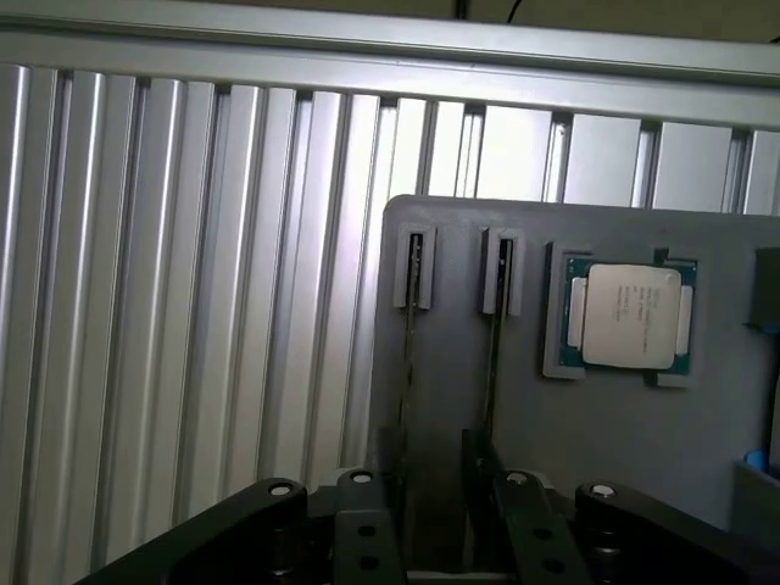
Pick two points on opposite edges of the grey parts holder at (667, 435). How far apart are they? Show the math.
True size ≈ 17.1 cm
Opposite edges: (373, 376), (769, 399)
Size in the image = √((769 - 373)² + (399 - 376)²) = 397 px
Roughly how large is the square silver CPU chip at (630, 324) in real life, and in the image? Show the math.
True size ≈ 4.2 cm
Opposite edges: (626, 366), (636, 264)
Size in the image = √((636 - 626)² + (366 - 264)²) = 102 px
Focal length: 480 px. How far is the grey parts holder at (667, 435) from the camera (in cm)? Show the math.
Depth = focal length · true size / size in the image = 480 · 17.1 / 397 = 20.7 cm
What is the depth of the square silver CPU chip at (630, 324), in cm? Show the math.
Depth = focal length · true size / size in the image = 480 · 4.2 / 102 = 19.8 cm
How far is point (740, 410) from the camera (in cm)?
20.5
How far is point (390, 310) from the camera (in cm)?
21.0
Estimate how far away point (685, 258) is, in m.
0.20
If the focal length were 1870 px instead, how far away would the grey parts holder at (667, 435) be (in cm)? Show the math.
Depth = focal length · true size / size in the image = 1870 · 17.1 / 397 = 80.5 cm
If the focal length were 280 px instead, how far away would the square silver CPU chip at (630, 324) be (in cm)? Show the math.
Depth = focal length · true size / size in the image = 280 · 4.2 / 102 = 11.5 cm
